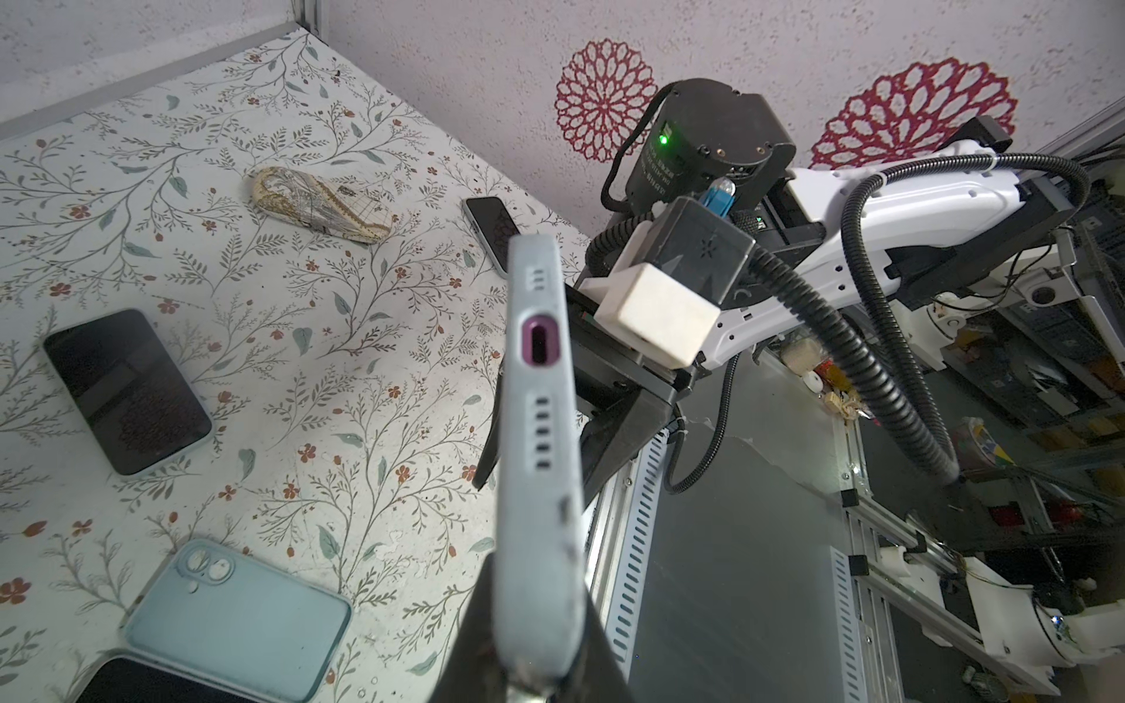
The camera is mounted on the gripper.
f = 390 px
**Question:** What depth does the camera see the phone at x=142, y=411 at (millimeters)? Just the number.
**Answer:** 345

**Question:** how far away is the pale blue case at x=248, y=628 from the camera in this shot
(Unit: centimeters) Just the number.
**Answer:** 31.8

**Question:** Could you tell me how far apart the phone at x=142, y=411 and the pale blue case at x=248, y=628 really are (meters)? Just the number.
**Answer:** 0.197

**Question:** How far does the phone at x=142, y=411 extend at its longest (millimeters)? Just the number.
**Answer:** 145

